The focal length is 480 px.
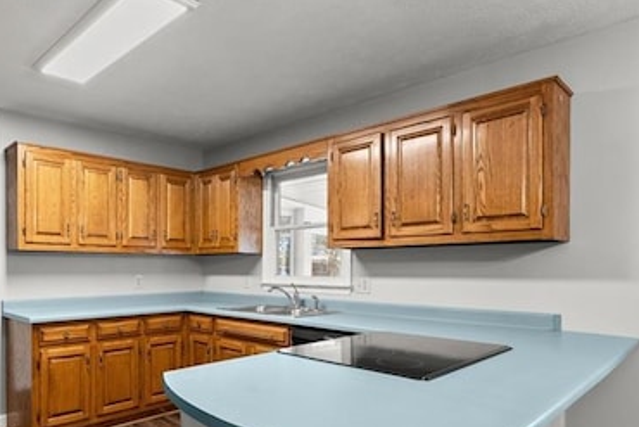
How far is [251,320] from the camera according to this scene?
3.29m

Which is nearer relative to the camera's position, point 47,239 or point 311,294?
point 47,239

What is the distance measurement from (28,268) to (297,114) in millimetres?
2466

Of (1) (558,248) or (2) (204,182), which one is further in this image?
(2) (204,182)

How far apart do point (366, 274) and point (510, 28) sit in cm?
172

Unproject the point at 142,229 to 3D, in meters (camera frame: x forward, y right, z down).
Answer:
(3.97, -1.53, 0.14)

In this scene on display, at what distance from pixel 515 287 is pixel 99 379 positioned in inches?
111

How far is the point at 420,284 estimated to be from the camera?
129 inches

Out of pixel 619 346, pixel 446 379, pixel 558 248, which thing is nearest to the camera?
pixel 446 379

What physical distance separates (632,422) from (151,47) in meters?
3.15

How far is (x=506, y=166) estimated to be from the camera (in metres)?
2.65

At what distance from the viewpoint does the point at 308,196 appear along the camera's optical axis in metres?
4.24

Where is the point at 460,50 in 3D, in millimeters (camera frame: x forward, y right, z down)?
(2961, 761, -889)

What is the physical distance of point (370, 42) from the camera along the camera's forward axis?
9.13 feet

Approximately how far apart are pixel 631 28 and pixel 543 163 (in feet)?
2.55

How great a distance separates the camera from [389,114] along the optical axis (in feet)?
11.7

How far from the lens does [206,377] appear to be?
1327 mm

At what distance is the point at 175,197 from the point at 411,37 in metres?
2.48

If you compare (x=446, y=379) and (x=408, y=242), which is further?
(x=408, y=242)

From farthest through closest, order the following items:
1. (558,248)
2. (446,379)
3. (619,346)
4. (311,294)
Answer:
1. (311,294)
2. (558,248)
3. (619,346)
4. (446,379)

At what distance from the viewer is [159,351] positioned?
360 cm

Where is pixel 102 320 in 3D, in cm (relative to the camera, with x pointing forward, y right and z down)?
(325, -158, 78)

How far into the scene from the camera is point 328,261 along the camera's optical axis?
396 cm
